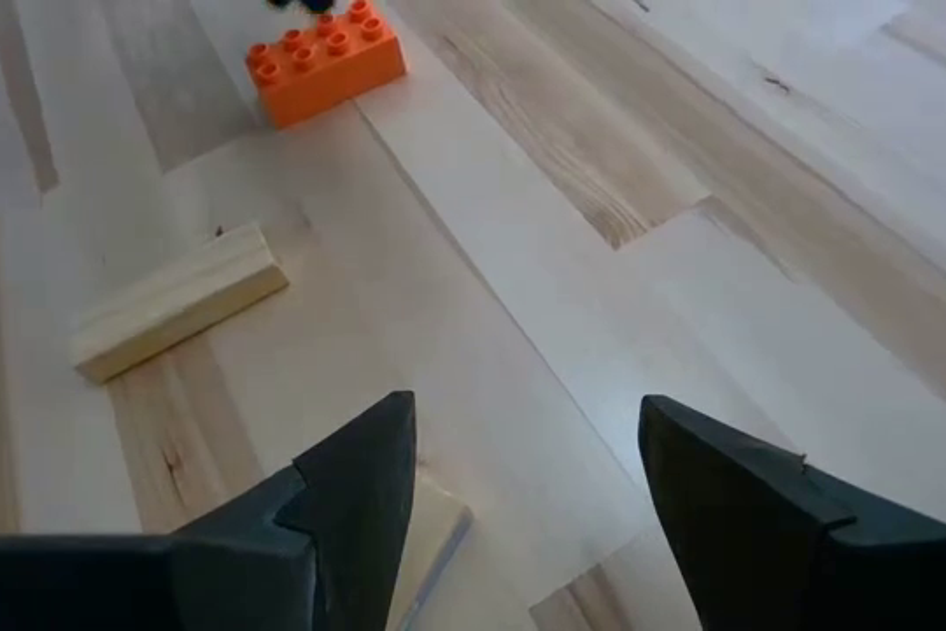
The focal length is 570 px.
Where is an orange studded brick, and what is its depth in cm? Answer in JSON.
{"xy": [328, 62], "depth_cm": 24.2}
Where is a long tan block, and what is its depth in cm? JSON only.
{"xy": [228, 274], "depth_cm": 19.7}
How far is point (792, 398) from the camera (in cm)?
16.5
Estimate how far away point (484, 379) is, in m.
0.182
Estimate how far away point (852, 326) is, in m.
0.174
